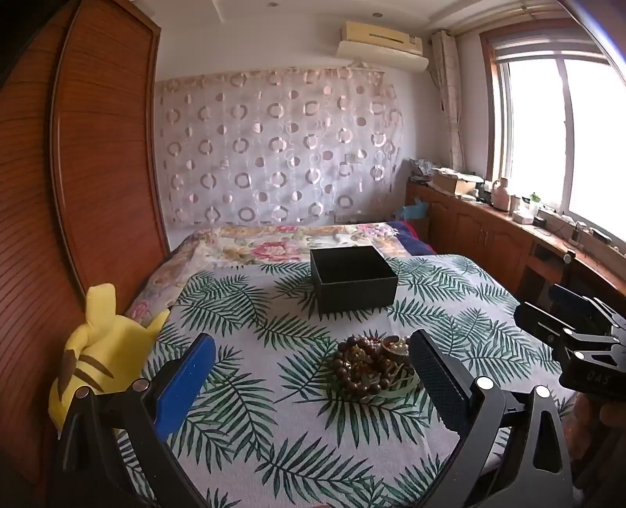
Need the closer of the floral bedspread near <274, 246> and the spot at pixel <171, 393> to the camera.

I'd say the spot at pixel <171, 393>.

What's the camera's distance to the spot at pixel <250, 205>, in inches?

About 84.0 inches.

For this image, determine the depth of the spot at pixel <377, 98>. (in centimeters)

About 180.0 centimeters from the camera.

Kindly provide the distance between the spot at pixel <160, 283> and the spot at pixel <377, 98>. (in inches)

Just about 89.5 inches.

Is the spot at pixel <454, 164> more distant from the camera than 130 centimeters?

yes

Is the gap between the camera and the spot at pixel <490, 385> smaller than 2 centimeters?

no

